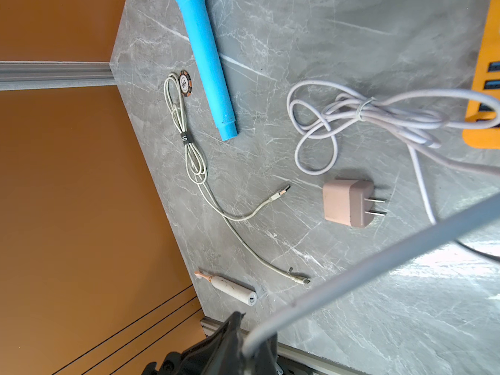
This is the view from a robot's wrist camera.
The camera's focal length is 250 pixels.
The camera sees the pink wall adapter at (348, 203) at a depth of 25.2 cm.
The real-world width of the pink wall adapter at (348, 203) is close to 5.1 cm.
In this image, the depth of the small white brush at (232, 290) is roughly 50.1 cm.
